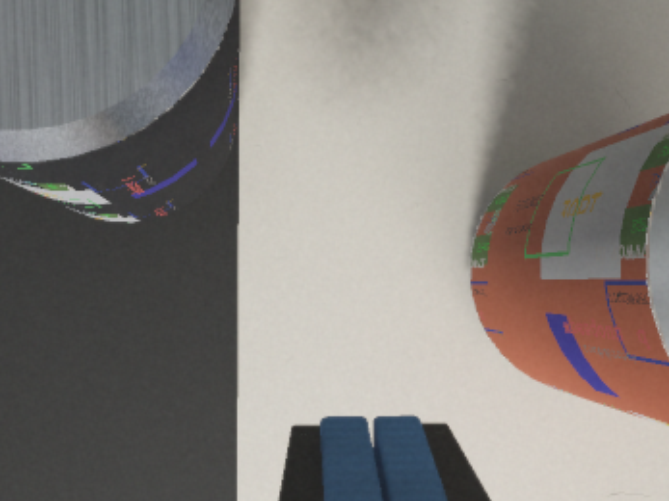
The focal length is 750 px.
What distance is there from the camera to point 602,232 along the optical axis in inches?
6.00

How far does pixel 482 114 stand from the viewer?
0.24 metres

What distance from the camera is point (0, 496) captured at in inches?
8.63

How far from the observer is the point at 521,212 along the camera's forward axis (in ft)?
0.66

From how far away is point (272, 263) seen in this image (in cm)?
23.2

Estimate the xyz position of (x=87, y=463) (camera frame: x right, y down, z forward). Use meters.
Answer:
(-0.072, 0.062, 0.223)

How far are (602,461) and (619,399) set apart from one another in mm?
79

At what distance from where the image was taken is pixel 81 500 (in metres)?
0.22

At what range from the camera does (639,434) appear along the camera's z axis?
9.64 inches

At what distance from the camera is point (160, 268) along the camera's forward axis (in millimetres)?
228

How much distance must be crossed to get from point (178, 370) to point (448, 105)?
118mm

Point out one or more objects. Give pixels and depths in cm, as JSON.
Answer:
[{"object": "can", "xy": [39, 6], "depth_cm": 10.7}]

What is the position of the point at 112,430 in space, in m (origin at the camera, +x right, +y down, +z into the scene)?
(-0.066, 0.053, 0.224)
